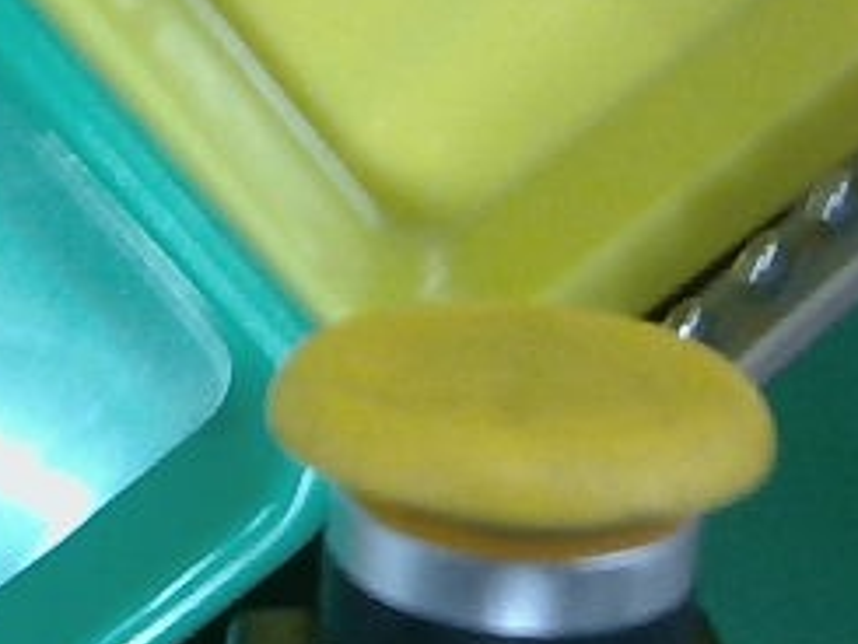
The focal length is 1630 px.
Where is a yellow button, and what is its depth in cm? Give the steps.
Position in the image: (485, 421)
Opposite edges: (271, 420), (768, 420)
Span in pixels = 768 - 271 = 497 px
Actual span ~ 4.1 cm
Depth = focal length * actual span / span in pixels = 1630 * 4.1 / 497 = 13.4 cm
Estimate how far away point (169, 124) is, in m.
0.27
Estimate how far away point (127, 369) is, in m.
0.30
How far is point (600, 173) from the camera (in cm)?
28.6
